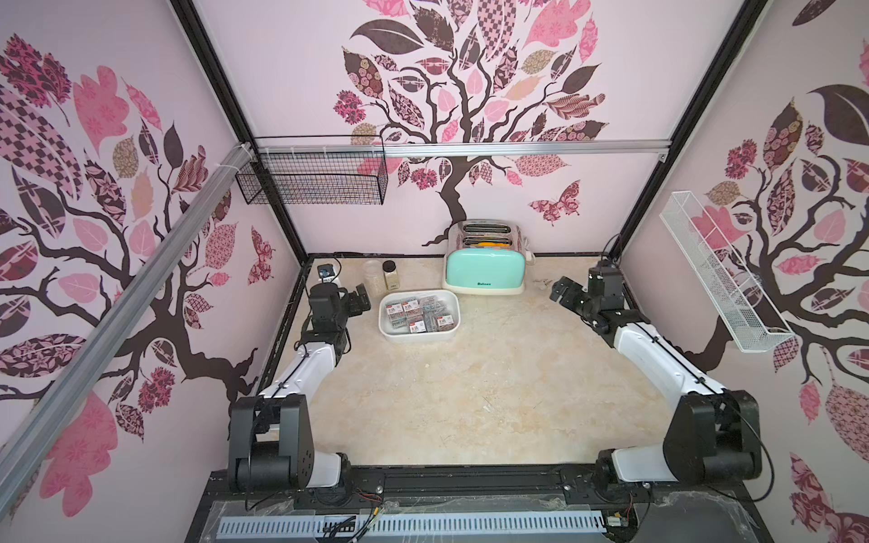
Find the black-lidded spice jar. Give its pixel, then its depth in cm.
(391, 282), 109.8 cm
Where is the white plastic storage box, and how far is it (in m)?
(416, 316), 1.014 m
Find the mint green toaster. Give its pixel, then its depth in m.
(486, 256), 0.995 m
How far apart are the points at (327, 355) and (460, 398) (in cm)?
42.5
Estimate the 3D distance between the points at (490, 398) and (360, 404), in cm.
35.3
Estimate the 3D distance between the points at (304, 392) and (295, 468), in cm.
11.1
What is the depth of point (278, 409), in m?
0.464
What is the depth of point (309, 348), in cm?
60.6
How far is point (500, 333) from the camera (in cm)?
102.1
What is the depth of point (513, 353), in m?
0.981
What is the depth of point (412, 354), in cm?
98.3
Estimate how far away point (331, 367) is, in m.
0.625
